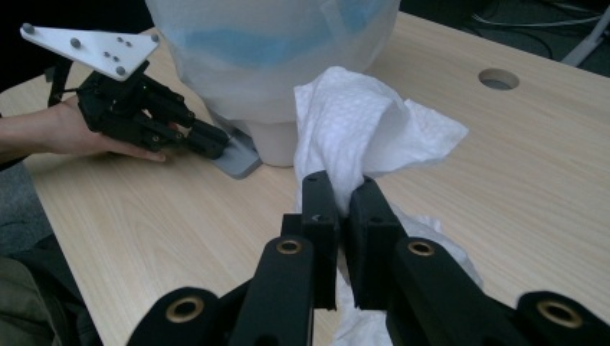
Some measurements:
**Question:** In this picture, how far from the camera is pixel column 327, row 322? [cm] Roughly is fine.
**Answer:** 24

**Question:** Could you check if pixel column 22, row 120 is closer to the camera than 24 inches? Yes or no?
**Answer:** Yes

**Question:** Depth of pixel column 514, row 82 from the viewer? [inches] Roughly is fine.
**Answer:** 16

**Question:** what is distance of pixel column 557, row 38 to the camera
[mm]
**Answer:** 1624

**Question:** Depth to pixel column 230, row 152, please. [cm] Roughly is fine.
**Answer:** 35

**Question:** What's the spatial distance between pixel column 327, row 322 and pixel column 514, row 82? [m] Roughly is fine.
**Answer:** 0.39

